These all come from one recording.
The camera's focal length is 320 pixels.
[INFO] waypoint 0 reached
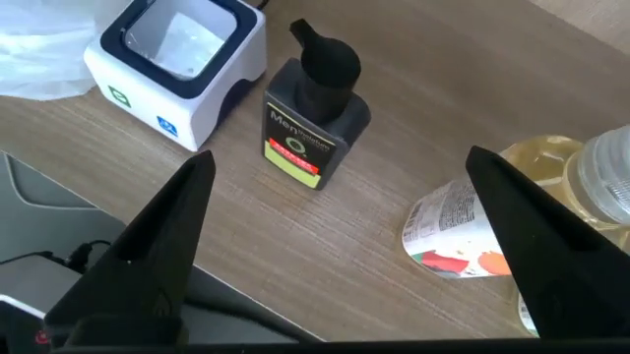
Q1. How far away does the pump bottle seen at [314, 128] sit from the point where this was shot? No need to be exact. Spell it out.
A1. two hundred one millimetres

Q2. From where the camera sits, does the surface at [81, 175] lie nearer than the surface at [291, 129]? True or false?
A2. false

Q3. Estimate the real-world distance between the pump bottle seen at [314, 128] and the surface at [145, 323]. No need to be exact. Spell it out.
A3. one hundred fifty-seven millimetres

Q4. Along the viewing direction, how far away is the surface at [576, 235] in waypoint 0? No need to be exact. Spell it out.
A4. seventy-nine millimetres

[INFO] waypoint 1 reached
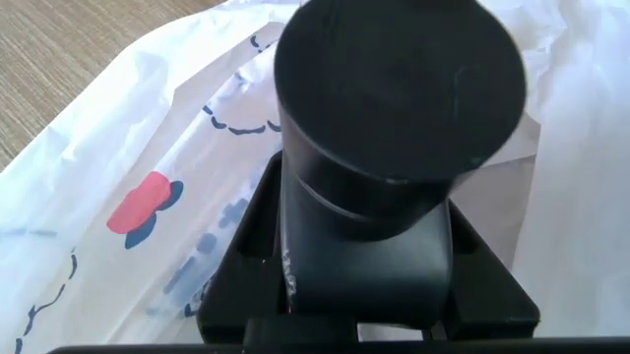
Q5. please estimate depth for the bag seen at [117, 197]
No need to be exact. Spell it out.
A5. one hundred nineteen millimetres

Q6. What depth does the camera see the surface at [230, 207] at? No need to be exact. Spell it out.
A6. one hundred forty-four millimetres

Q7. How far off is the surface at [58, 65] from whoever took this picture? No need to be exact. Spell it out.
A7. one hundred eighty-three millimetres

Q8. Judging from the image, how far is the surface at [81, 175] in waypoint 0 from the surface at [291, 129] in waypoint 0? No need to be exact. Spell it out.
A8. one hundred eighty millimetres

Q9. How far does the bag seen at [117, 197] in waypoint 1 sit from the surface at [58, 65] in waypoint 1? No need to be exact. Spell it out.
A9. one hundred twenty-one millimetres

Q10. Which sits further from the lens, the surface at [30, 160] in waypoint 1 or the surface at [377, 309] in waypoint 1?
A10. the surface at [30, 160] in waypoint 1

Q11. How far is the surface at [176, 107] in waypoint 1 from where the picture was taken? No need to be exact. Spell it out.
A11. one hundred twenty-two millimetres

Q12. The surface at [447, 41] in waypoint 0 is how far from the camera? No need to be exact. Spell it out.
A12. three hundred seventy-seven millimetres

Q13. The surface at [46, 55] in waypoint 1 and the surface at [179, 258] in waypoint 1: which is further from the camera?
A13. the surface at [46, 55] in waypoint 1

